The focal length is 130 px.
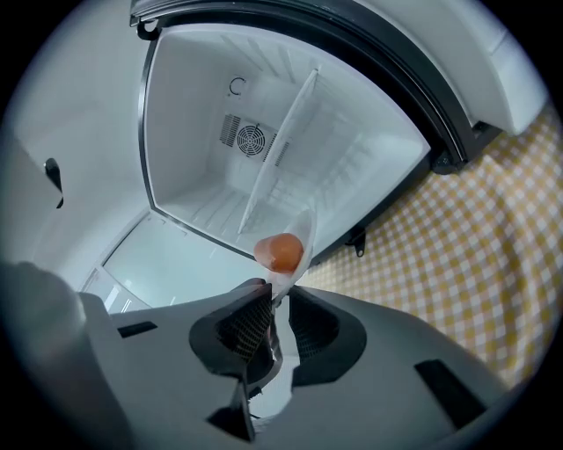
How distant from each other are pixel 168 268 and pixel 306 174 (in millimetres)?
1569

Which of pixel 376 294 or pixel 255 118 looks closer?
pixel 376 294

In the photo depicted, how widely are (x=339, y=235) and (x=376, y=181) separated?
11.7cm

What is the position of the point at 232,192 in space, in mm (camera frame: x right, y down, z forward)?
(-161, -96, 420)

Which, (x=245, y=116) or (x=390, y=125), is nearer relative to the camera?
(x=390, y=125)

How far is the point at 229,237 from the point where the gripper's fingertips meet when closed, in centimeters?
23.9

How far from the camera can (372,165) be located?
7.98 inches

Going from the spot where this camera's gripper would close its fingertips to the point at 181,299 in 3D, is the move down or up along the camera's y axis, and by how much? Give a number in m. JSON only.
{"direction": "down", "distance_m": 0.681}

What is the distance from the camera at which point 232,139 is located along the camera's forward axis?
0.331 m

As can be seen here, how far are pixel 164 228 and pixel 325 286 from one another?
73.63 inches

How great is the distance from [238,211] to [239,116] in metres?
0.264

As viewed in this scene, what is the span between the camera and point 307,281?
1.300 feet

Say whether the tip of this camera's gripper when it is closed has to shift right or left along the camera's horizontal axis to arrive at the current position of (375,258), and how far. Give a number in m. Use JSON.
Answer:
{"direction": "right", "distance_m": 0.169}

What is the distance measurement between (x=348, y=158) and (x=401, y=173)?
17.9 centimetres

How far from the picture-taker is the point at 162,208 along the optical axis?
0.274 meters

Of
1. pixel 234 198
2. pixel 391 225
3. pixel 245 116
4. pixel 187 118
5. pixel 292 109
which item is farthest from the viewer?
pixel 234 198

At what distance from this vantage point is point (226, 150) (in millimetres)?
356

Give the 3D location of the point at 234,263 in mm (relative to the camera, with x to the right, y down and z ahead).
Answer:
(-539, 478, 1447)

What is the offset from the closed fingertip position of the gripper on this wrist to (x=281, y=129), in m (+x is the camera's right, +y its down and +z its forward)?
(0.007, -0.186, 0.063)

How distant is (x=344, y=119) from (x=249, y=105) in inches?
9.35

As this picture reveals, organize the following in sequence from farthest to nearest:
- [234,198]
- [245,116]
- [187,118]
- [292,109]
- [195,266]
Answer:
[195,266]
[234,198]
[245,116]
[187,118]
[292,109]

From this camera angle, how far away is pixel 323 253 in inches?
11.07

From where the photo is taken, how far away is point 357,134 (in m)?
0.271

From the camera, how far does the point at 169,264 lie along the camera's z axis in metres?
1.120

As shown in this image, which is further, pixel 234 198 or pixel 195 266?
pixel 195 266

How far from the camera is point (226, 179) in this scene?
1.383ft

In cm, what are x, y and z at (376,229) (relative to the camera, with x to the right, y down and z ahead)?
(17.6, 1.5, 21.6)
